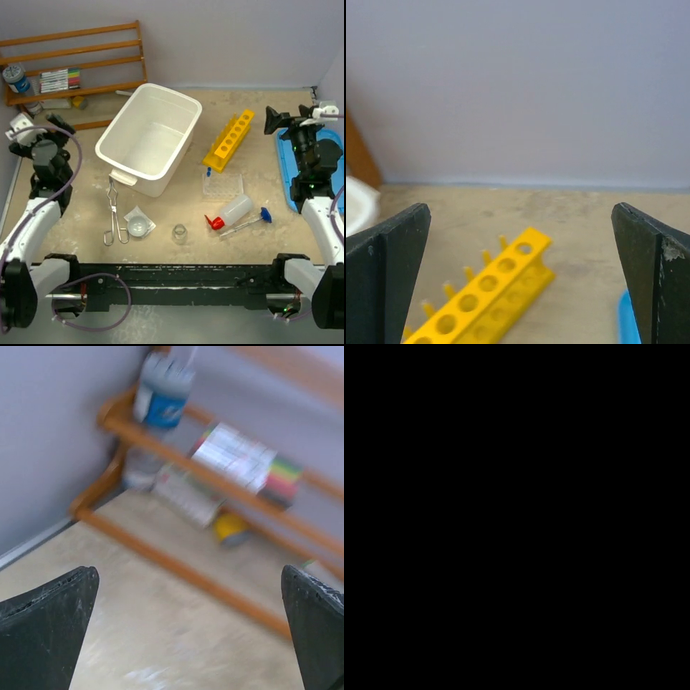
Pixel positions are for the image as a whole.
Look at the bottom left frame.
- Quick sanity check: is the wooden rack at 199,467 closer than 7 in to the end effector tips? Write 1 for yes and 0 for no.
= 0
